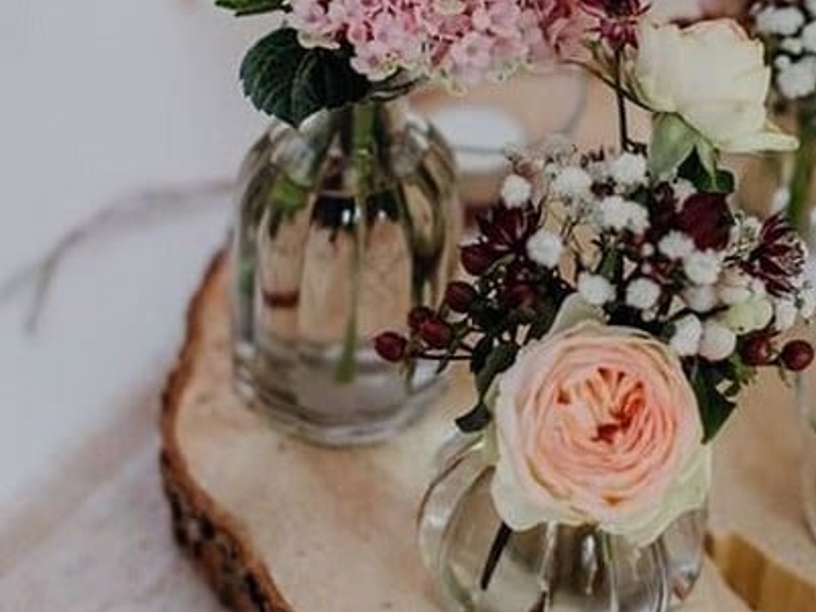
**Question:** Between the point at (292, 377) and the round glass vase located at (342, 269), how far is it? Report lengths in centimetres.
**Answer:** 4.4

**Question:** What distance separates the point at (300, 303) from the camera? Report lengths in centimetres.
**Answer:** 97.5

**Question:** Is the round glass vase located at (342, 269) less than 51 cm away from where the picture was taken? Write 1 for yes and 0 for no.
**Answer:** 0

